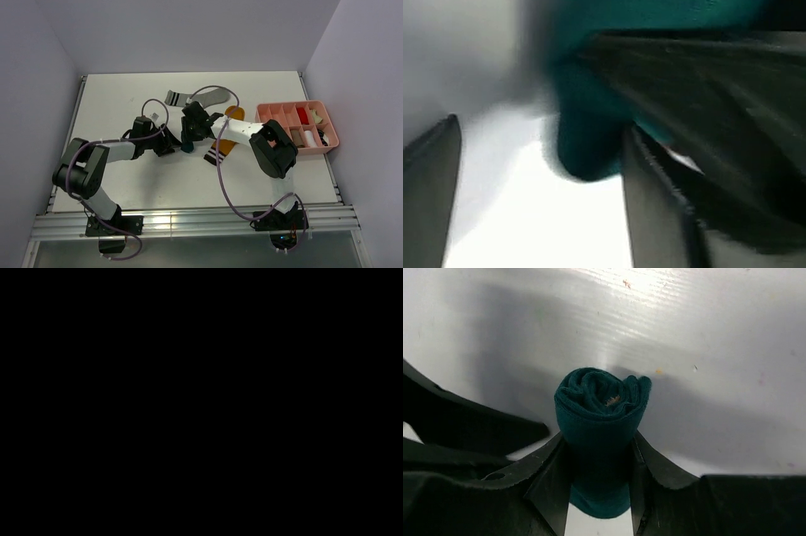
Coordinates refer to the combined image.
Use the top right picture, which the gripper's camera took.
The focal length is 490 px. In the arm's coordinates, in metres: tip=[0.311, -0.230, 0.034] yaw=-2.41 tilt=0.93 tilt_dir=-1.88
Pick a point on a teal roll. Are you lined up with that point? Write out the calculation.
Teal roll: at (656, 10)
Spot straight below the gripper: (486, 104)
Error right in the picture ≈ 0.018 m
Error up in the picture ≈ 0.041 m
Picture right, in the arm's axes = (cos(yaw), sin(yaw)) = (cos(-2.41), sin(-2.41)) = (-0.744, -0.668)
Picture up, in the arm's axes = (-sin(yaw), cos(yaw)) = (0.668, -0.744)
Move = error right × picture right + error up × picture up = 0.018 × (-0.744, -0.668) + 0.041 × (0.668, -0.744) = (0.014, -0.043) m
Target = tip + move = (0.311, -0.230) + (0.014, -0.043) = (0.325, -0.273) m
Distance to move = √(0.014² + (-0.043)²) = 0.045 m
Lined up (within 0.02 m)? 0.045 ≥ 0.02, so no
